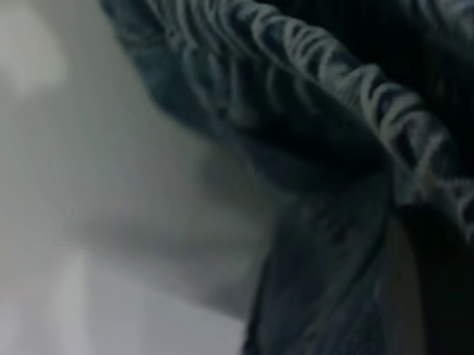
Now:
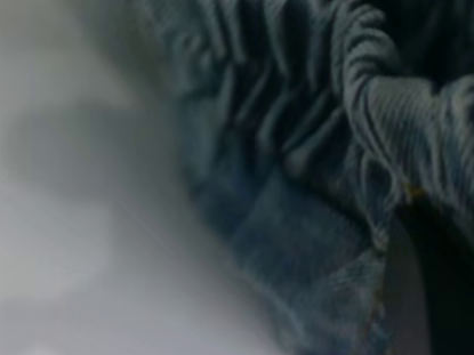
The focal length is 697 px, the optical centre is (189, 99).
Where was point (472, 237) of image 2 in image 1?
on the gripper
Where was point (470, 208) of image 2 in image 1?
moved
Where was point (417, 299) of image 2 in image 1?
on the gripper
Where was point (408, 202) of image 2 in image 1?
moved
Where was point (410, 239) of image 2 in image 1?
on the gripper
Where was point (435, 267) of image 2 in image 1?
on the gripper
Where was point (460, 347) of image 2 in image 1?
on the gripper
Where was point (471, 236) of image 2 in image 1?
on the gripper
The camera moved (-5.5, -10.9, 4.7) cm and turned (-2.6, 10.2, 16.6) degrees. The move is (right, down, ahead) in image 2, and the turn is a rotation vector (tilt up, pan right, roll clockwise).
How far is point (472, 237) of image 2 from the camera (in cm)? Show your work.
In image 1: it moves with the camera, so can't triangulate
Depth ≈ 11.1 cm
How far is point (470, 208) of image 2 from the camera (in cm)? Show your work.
In image 1: it moved, so can't triangulate
Depth ≈ 11.1 cm
